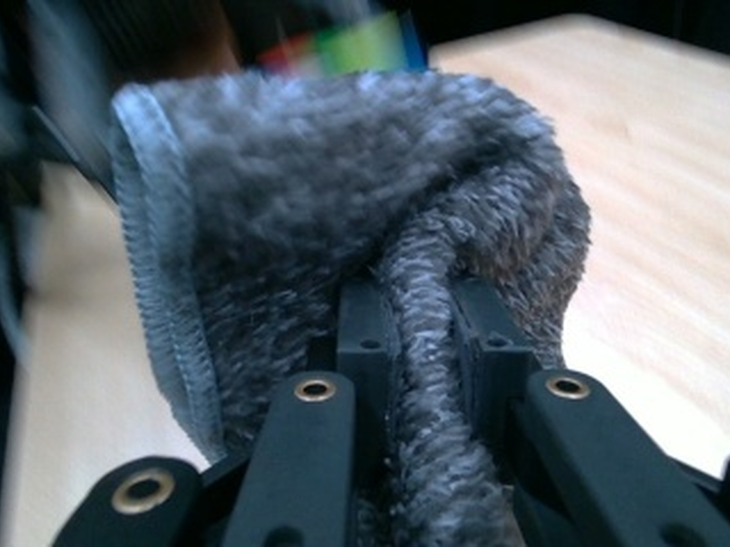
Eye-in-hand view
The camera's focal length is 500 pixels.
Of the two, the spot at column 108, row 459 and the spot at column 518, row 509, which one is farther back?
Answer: spot at column 108, row 459
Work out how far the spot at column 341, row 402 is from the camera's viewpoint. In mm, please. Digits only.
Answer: 66
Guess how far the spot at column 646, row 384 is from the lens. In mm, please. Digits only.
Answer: 210
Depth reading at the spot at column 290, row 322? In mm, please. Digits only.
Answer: 90
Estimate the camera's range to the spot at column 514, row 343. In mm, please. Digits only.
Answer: 76
